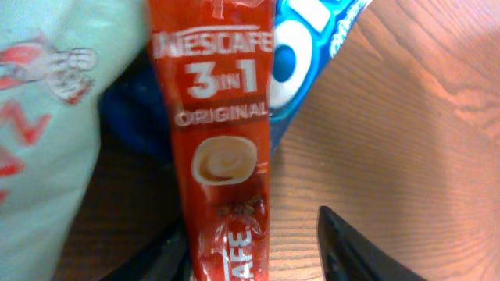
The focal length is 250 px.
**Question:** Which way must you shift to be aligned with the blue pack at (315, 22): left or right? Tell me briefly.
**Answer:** Right, judging by the image.

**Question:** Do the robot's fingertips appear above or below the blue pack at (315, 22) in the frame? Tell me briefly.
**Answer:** In the frame, the robot's fingertips are below the blue pack at (315, 22).

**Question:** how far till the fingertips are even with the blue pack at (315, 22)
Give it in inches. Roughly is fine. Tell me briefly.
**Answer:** Still 1 in.

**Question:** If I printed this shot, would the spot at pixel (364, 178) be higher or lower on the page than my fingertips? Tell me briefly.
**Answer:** The spot at pixel (364, 178) is higher in the shot.

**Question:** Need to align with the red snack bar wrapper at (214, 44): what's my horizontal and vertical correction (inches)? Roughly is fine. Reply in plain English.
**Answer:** 0 in left and 3 in up in the gripper's own frame.

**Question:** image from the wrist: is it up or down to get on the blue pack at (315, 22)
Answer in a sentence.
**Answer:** Shift up, then it points at the blue pack at (315, 22).

